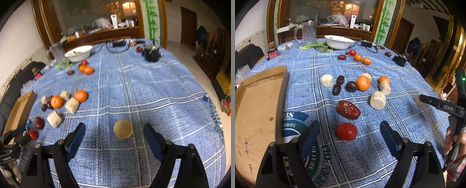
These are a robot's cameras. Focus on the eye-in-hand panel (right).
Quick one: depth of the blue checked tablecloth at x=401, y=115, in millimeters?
Close to 185 mm.
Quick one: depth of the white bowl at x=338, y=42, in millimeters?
Close to 335 mm.
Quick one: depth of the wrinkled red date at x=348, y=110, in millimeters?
Close to 152 mm.
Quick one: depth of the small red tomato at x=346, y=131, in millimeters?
Close to 121 mm.
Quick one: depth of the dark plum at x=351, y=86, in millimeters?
Close to 196 mm.
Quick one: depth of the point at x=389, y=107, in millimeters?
Close to 199 mm.
